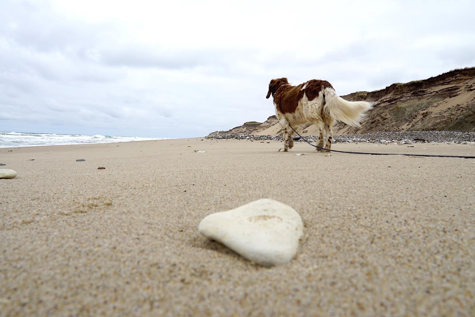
[INFO] lens-to-brown and white dog near [313, 108] distance: 7 feet
